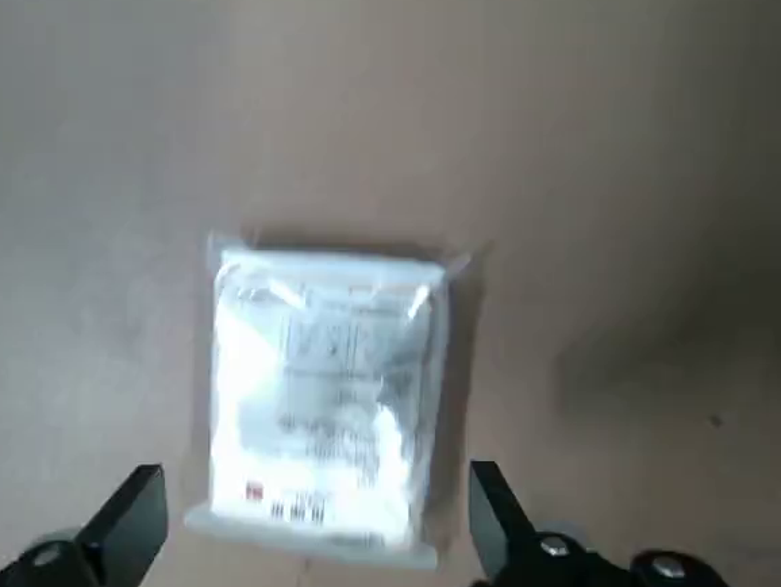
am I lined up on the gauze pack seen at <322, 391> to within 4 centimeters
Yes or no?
Yes
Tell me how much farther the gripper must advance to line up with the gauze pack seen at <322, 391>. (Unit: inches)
0.7 inches
